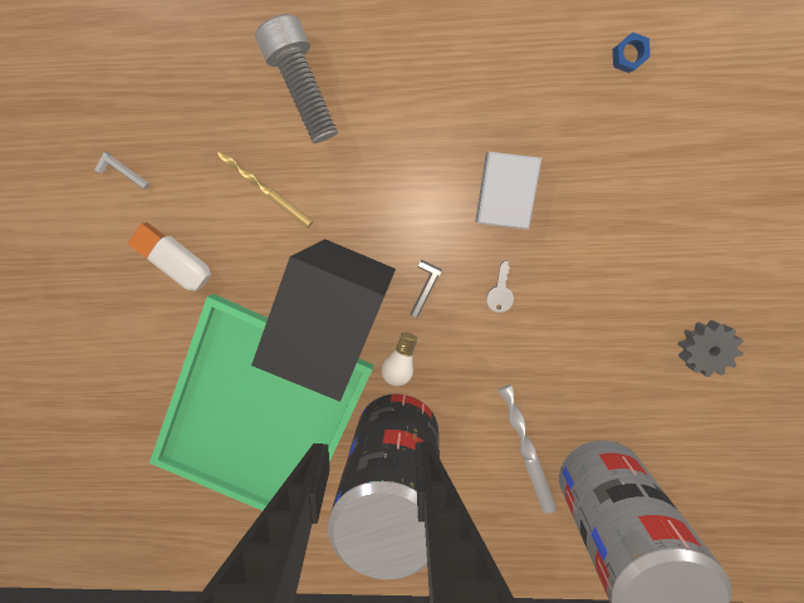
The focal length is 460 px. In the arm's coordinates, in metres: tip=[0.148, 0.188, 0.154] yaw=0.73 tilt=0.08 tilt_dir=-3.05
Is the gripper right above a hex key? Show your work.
Hex key: pixel (426, 288)
Going straight down, the gripper lands at: (407, 292)
Gap right in the picture ≈ 0.015 m
Gap up in the picture ≈ 0.004 m
Picture right, in the arm's axes = (cos(yaw), sin(yaw)) = (cos(0.73), sin(0.73)) = (0.745, 0.667)
Picture up, in the arm's axes = (-sin(yaw), cos(yaw)) = (-0.667, 0.745)
Move = gap right * picture right + gap up * picture up = 0.015 * (0.745, 0.667) + 0.004 * (-0.667, 0.745) = (0.009, 0.013) m
Goal = tip + move = (0.148, 0.188) + (0.009, 0.013) = (0.157, 0.201) m
Distance to move = sqrt(0.009^2 + 0.013^2) = 0.016 m
Lined up (within 0.02 m)? 0.016 < 0.02, so yes
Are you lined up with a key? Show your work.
Key: pixel (500, 292)
Going straight down, the gripper lands at: (407, 292)
Gap right in the picture ≈ 0.070 m
Gap up in the picture ≈ 0.000 m
Picture right, in the arm's axes = (cos(yaw), sin(yaw)) = (cos(0.73), sin(0.73)) = (0.745, 0.667)
Picture up, in the arm's axes = (-sin(yaw), cos(yaw)) = (-0.667, 0.745)
Move = gap right * picture right + gap up * picture up = 0.070 * (0.745, 0.667) + 0.000 * (-0.667, 0.745) = (0.052, 0.047) m
Goal = tip + move = (0.148, 0.188) + (0.052, 0.047) = (0.200, 0.235) m
Distance to move = sqrt(0.052^2 + 0.047^2) = 0.070 m
Lined up (within 0.02 m)? 0.070 >= 0.02, so no
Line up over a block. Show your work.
Block: pixel (322, 317)
Going straight down, the gripper lands at: (407, 292)
Gap right in the picture ≈ -0.046 m
Gap up in the picture ≈ 0.006 m (measured parallel to the ground, though from here the point appears below the landing spot)
Picture right, in the arm's axes = (cos(yaw), sin(yaw)) = (cos(0.73), sin(0.73)) = (0.745, 0.667)
Picture up, in the arm's axes = (-sin(yaw), cos(yaw)) = (-0.667, 0.745)
Move = gap right * picture right + gap up * picture up = -0.046 * (0.745, 0.667) + 0.006 * (-0.667, 0.745) = (-0.038, -0.026) m
Goal = tip + move = (0.148, 0.188) + (-0.038, -0.026) = (0.110, 0.162) m
Distance to move = sqrt((-0.038)^2 + (-0.026)^2) = 0.046 m
Lined up already (within 0.02 m)? 0.046 >= 0.02, so no
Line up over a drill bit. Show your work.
Drill bit: pixel (268, 191)
Going straight down, the gripper lands at: (407, 292)
Gap right in the picture ≈ -0.099 m
Gap up in the picture ≈ 0.077 m
Picture right, in the arm's axes = (cos(yaw), sin(yaw)) = (cos(0.73), sin(0.73)) = (0.745, 0.667)
Picture up, in the arm's axes = (-sin(yaw), cos(yaw)) = (-0.667, 0.745)
Move = gap right * picture right + gap up * picture up = -0.099 * (0.745, 0.667) + 0.077 * (-0.667, 0.745) = (-0.125, -0.009) m
Goal = tip + move = (0.148, 0.188) + (-0.125, -0.009) = (0.023, 0.179) m
Distance to move = sqrt((-0.125)^2 + (-0.009)^2) = 0.125 m
Lined up already (within 0.02 m)? 0.125 >= 0.02, so no
